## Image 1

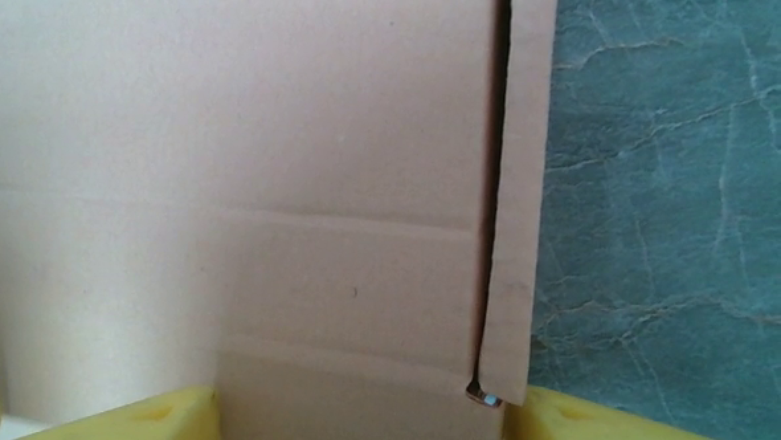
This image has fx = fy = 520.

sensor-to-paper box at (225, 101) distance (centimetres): 8.9
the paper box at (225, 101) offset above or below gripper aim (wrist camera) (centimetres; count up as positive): 5.1
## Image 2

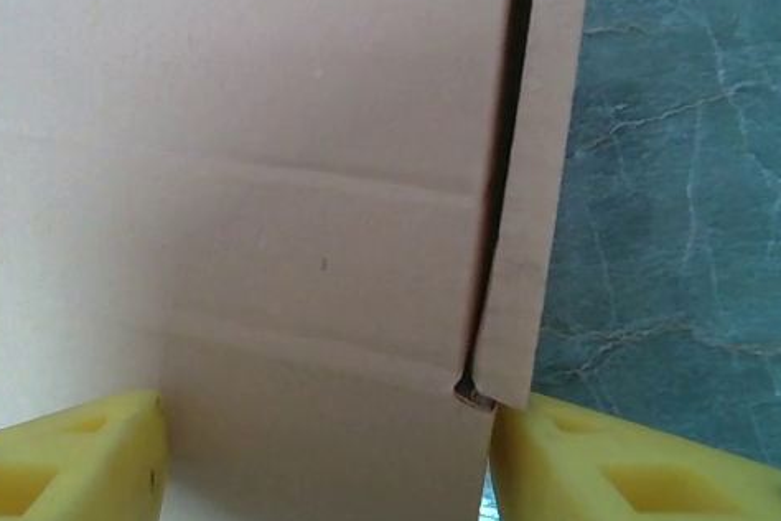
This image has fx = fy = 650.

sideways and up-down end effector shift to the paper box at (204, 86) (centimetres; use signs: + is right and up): -1.7, 4.5
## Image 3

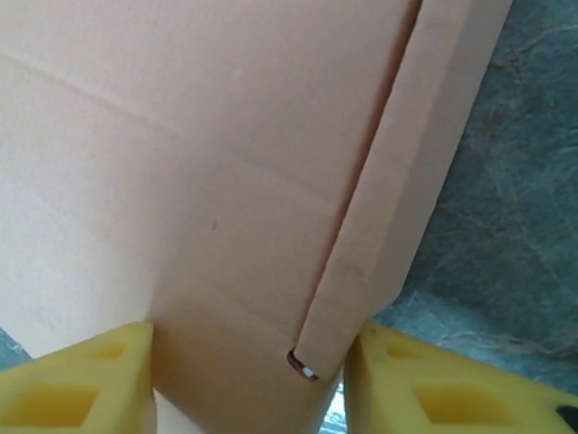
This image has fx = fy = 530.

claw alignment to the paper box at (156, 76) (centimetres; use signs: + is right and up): -1.8, 4.3
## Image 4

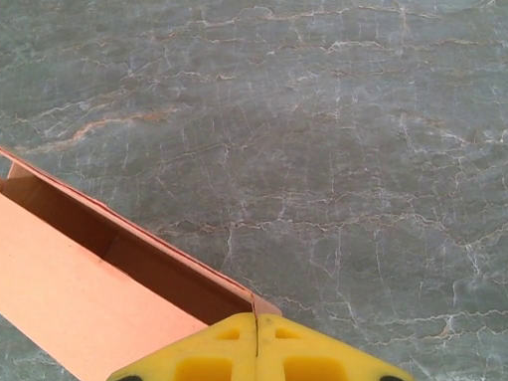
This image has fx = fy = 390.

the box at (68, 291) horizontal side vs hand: left
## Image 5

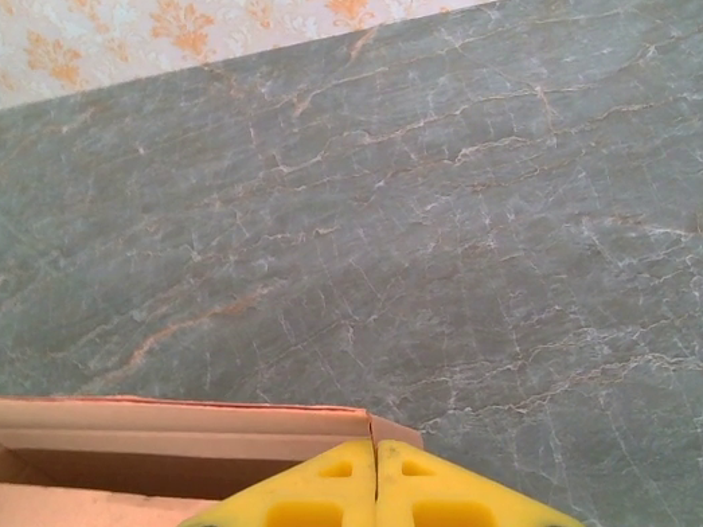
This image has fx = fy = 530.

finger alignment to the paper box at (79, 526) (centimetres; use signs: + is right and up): -7.6, -4.3
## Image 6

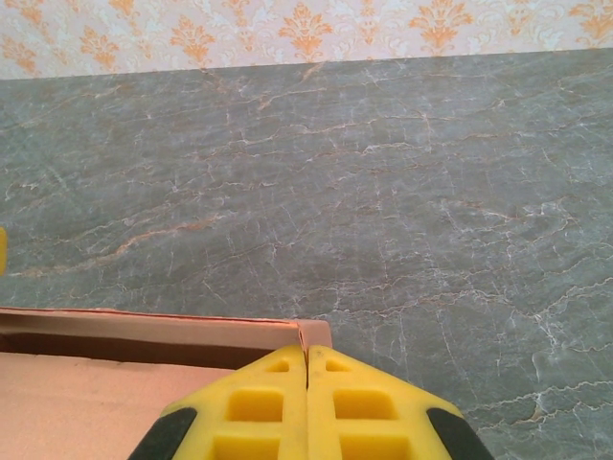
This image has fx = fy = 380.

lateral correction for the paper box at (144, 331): left
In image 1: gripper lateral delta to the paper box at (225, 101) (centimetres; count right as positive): -2.4
